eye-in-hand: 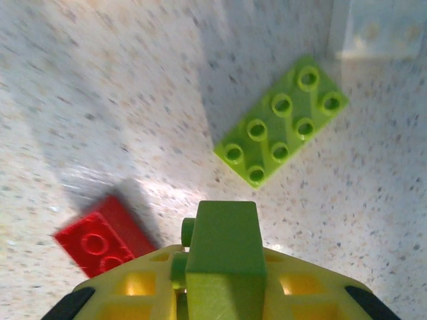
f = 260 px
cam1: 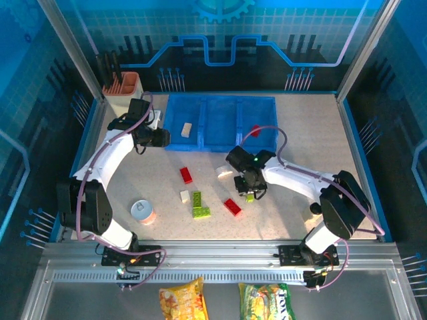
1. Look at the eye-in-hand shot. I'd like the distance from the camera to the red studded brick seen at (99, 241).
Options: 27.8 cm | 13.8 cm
13.8 cm
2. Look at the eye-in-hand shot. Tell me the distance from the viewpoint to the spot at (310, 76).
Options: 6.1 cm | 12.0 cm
12.0 cm
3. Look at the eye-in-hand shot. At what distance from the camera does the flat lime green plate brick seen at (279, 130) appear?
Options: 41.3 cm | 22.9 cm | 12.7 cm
12.7 cm
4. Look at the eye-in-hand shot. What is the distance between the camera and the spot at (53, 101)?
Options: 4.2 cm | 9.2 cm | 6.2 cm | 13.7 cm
13.7 cm
